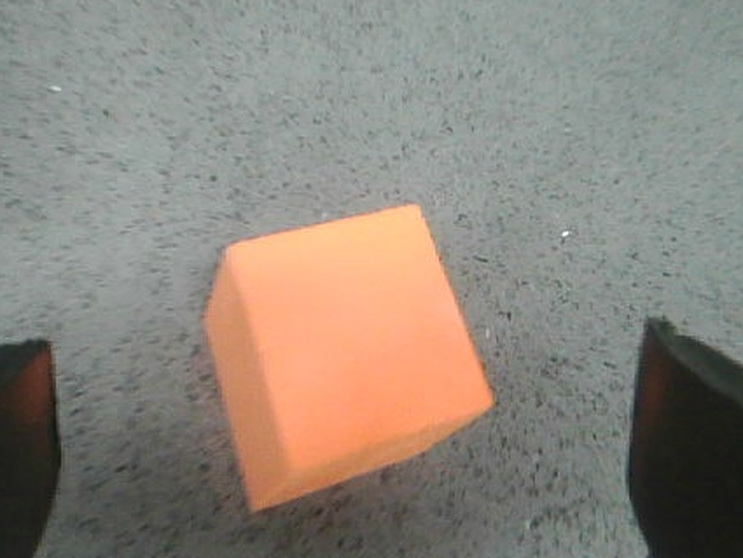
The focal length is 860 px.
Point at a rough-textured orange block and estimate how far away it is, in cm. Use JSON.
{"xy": [338, 334], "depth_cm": 22.6}
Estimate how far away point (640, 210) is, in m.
0.349
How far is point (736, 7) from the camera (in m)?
0.424
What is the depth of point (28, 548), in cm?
9.6
